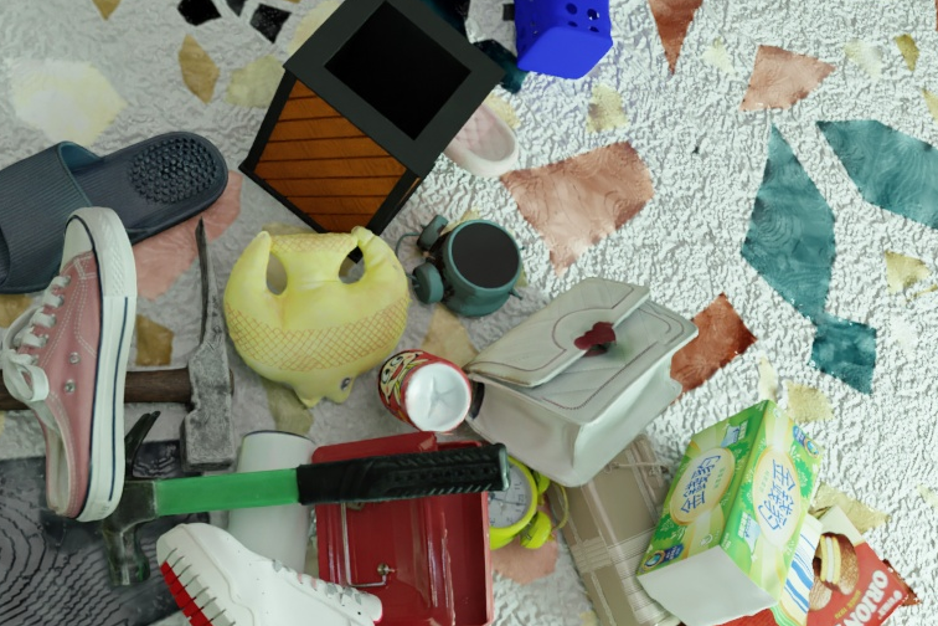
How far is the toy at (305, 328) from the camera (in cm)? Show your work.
Endpoints: (223, 307), (409, 307)
Physical size ≈ 16.0 cm
Apparent size = 409 - 223 = 186 px
Focal length ≈ 1140 px
Distance = focal length * physical size / apparent size = 1140 * 16.0 / 186 = 98.1 cm
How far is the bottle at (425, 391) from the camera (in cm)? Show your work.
Endpoints: (378, 391), (472, 391)
Physical size ≈ 8.0 cm
Apparent size = 472 - 378 = 94 px
Distance = focal length * physical size / apparent size = 1140 * 8.0 / 94 = 97.0 cm
